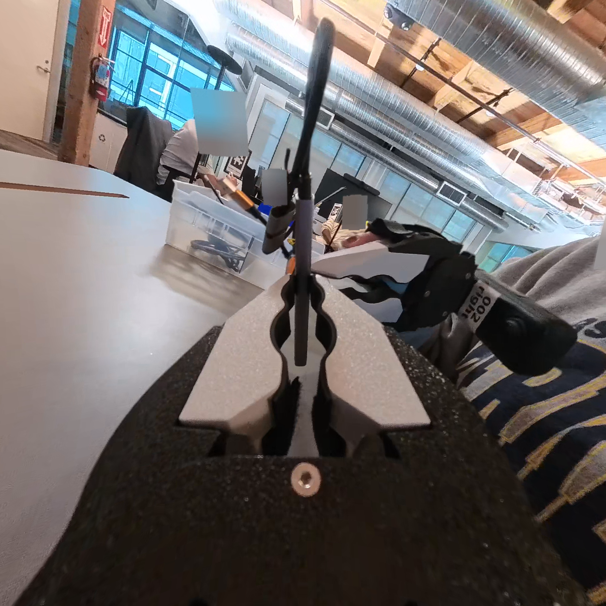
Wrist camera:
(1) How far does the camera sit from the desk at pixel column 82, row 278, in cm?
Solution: Approximately 24.8 centimeters.
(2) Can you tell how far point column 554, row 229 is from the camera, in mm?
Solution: Somewhere near 4827 millimeters.
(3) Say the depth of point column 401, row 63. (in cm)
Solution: I'd estimate 396.4 centimeters.
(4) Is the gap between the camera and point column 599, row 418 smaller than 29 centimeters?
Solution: yep
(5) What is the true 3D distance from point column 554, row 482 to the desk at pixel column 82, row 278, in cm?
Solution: approx 41.7 centimeters
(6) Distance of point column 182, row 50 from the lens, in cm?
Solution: The depth is 439.5 centimeters.
